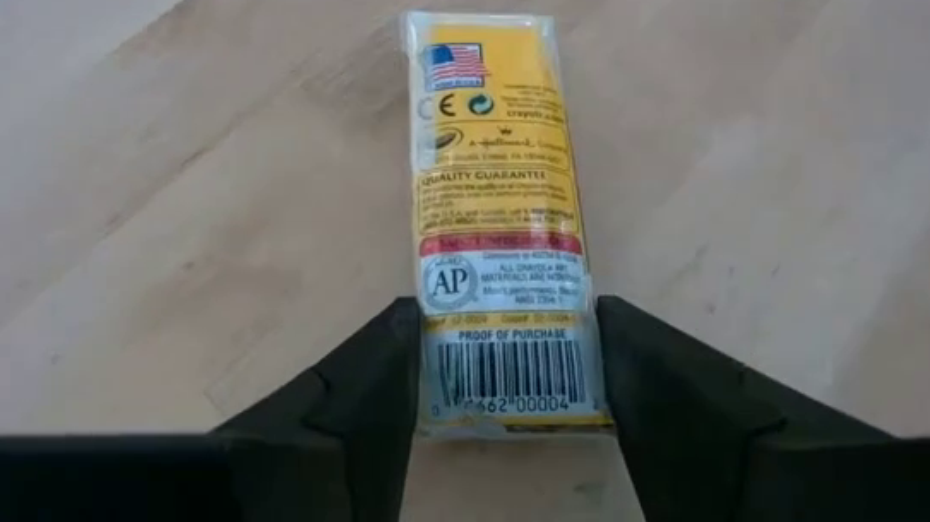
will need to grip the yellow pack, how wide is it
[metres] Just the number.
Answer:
0.031
